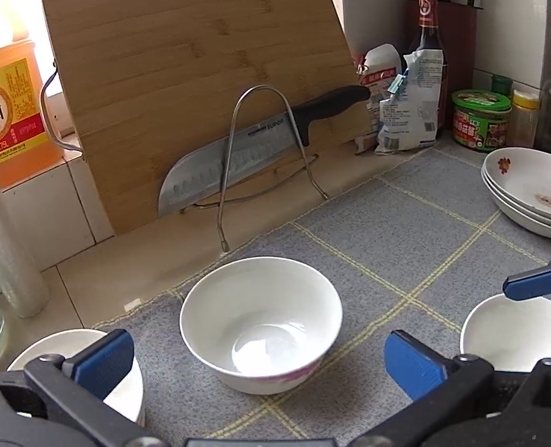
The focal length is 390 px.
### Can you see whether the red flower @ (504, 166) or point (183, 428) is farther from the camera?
The red flower @ (504, 166)

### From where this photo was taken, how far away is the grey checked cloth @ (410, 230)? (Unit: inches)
Approximately 15.9 inches

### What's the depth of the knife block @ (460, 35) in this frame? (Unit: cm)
Approximately 55.6 centimeters

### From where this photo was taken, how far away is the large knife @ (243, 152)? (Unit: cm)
Approximately 39.1 centimeters

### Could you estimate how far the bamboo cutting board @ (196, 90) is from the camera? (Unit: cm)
Approximately 36.5 centimeters

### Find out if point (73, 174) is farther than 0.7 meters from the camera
No

